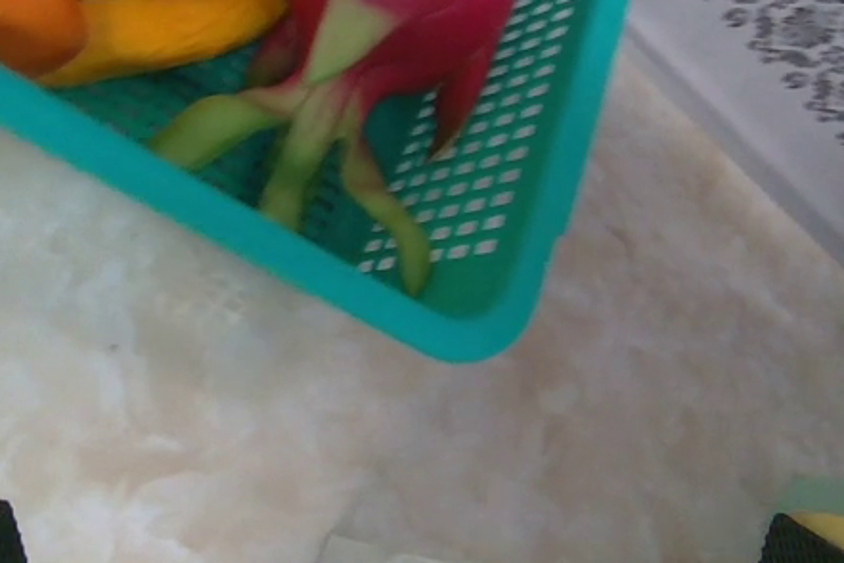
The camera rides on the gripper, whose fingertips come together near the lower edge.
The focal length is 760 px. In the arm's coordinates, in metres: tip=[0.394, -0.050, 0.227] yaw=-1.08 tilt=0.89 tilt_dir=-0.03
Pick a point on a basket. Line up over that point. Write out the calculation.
Basket: pixel (494, 332)
Spot straight below the gripper: (82, 506)
Gap right in the picture ~ 0.100 m
Gap up in the picture ~ 0.055 m
Picture right, in the arm's axes = (cos(yaw), sin(yaw)) = (cos(-1.08), sin(-1.08)) = (0.471, -0.882)
Picture up, in the arm's axes = (-sin(yaw), cos(yaw)) = (0.882, 0.471)
Move = gap right * picture right + gap up * picture up = 0.100 * (0.471, -0.882) + 0.055 * (0.882, 0.471) = (0.096, -0.062) m
Target = tip + move = (0.394, -0.050) + (0.096, -0.062) = (0.490, -0.112) m
Distance to move = sqrt(0.096**2 + (-0.062)**2) = 0.114 m
Already lined up (within 0.02 m)? 0.114 >= 0.02, so no
